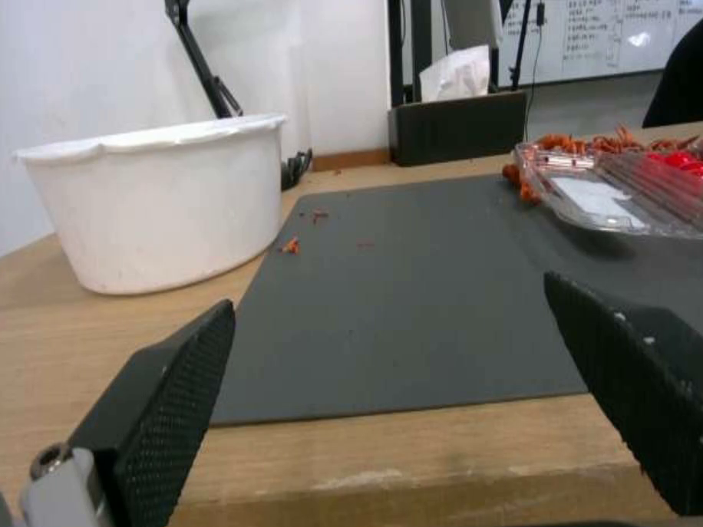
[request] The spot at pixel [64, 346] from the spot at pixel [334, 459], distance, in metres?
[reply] 0.220
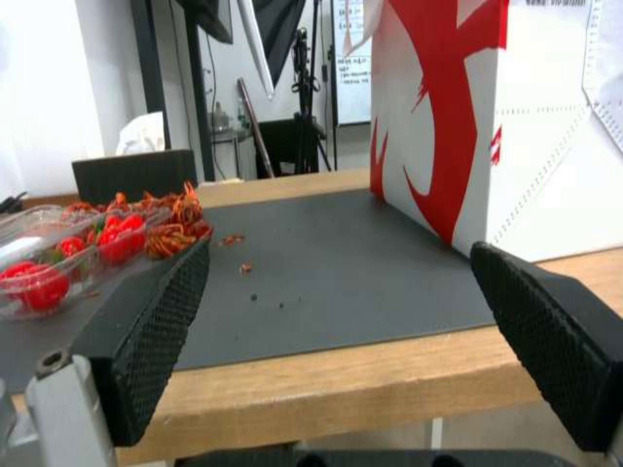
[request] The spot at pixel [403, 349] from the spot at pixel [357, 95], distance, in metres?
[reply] 2.590
